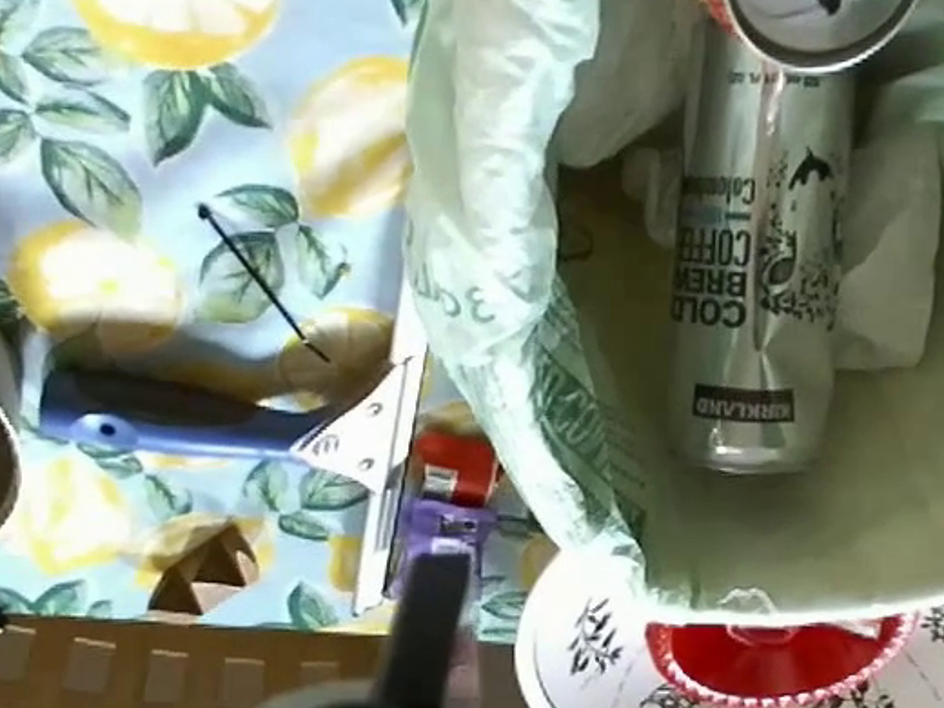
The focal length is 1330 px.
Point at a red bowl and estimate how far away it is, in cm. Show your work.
Location: (730, 663)
Edge pixels: (657, 669), (885, 661)
Span in pixels = √((885 - 657)² + (669 - 661)²) = 228 px
Actual span ≈ 12.8 cm
Distance = focal length · actual span / span in pixels = 1330 · 12.8 / 228 = 74.7 cm
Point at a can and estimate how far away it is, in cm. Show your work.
Location: (770, 118)
Edge pixels: (675, 247), (840, 261)
Span in pixels = √((840 - 675)² + (261 - 247)²) = 166 px
Actual span ≈ 5.6 cm
Distance = focal length · actual span / span in pixels = 1330 · 5.6 / 166 = 44.9 cm
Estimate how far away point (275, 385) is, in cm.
65.2
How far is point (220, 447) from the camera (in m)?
0.633
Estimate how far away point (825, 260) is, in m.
0.455
